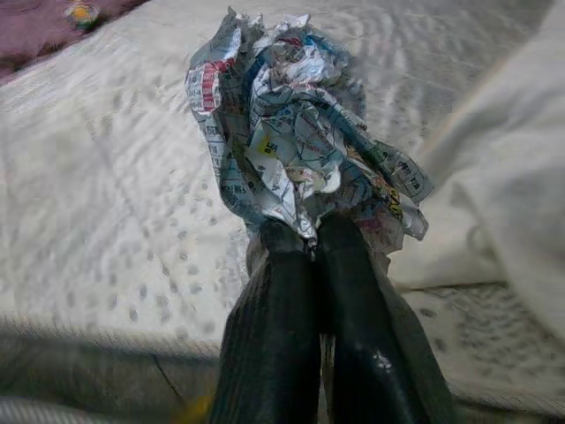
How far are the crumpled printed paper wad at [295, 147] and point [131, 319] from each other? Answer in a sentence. I'd say 7.3 inches.
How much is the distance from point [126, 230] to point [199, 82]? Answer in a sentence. It's about 9.0 inches.
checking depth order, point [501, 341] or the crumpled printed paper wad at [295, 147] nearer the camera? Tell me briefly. The crumpled printed paper wad at [295, 147].
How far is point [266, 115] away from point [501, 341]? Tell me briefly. Looks like 7.2 inches.
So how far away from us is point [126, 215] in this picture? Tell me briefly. 12.2 inches or so.
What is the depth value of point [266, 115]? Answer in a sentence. The depth is 4.0 inches.
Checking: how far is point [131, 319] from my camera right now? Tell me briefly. Roughly 9.0 inches.
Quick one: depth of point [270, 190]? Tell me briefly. 3.8 inches, roughly.
